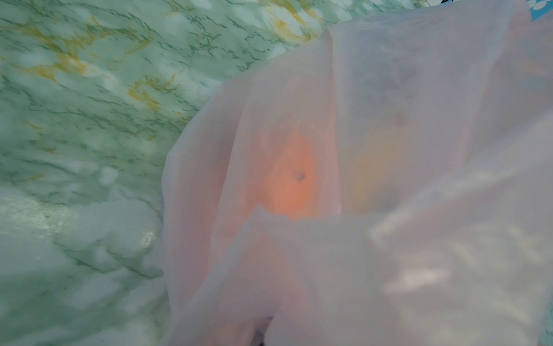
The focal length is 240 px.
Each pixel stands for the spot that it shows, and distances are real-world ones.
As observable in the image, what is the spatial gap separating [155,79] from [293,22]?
0.128 metres

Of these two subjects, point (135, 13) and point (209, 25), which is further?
point (209, 25)

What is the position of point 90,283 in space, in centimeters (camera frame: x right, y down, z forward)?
(-8.6, 4.7, 11.1)

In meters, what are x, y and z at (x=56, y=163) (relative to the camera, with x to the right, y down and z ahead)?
(-0.102, -0.004, 0.111)

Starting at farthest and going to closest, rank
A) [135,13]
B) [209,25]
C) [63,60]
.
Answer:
[209,25]
[135,13]
[63,60]

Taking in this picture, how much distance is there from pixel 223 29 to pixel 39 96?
11.2 centimetres

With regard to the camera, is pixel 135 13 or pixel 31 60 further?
pixel 135 13

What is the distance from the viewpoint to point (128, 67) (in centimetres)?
13.3

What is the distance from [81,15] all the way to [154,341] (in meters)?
0.161

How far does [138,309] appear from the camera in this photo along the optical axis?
11.9 centimetres

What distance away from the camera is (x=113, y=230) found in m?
0.118

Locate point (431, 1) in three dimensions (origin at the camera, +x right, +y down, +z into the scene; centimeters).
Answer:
(25.7, -26.6, 39.7)

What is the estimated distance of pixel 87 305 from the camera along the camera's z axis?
10.9 cm

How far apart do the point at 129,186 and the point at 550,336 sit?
2.188ft

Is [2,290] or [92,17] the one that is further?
[92,17]

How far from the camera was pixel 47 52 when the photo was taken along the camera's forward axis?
0.115 metres

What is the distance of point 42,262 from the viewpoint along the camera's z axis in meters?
0.104

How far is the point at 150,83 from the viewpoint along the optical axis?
13.8 cm

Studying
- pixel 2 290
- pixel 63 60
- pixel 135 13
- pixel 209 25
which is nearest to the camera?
pixel 2 290

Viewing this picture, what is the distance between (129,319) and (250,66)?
160 millimetres

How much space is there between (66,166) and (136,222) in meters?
0.039

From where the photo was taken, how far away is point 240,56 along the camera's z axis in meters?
0.172

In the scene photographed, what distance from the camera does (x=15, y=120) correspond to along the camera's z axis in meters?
0.106
